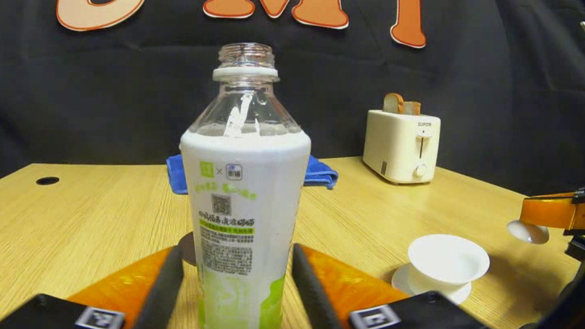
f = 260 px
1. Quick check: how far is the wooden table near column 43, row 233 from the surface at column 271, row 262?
about 35.5 cm
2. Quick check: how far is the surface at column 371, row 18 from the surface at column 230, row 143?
about 64.9 cm
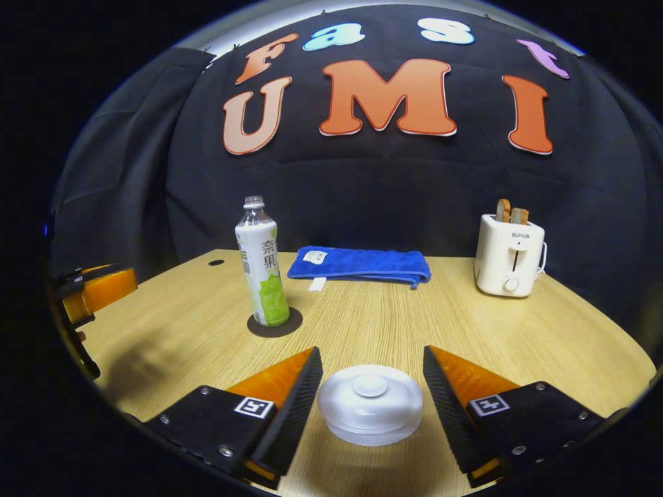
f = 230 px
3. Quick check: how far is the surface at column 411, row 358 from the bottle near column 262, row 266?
about 24.1 cm
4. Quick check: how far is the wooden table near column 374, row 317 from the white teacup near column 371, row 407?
about 24.2 cm
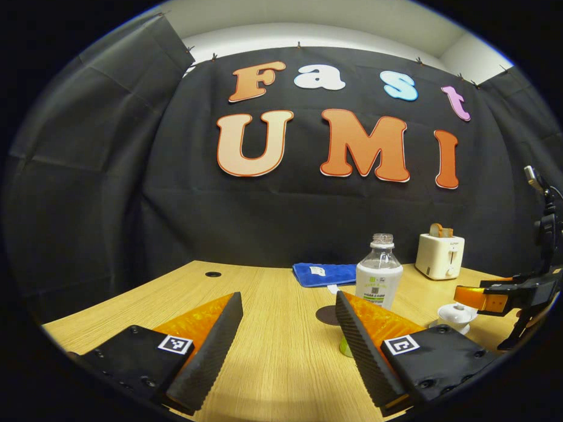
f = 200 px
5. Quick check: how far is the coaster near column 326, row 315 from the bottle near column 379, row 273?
about 22.8 cm
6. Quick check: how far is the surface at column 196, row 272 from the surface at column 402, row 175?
about 84.9 cm
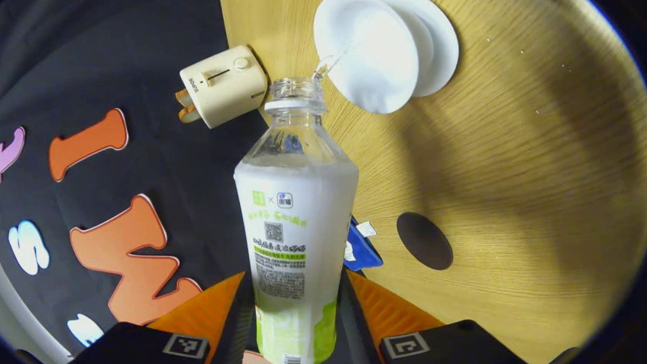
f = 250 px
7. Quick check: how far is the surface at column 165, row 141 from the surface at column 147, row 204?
about 18.0 cm
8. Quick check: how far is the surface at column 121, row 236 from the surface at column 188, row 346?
about 55.3 cm
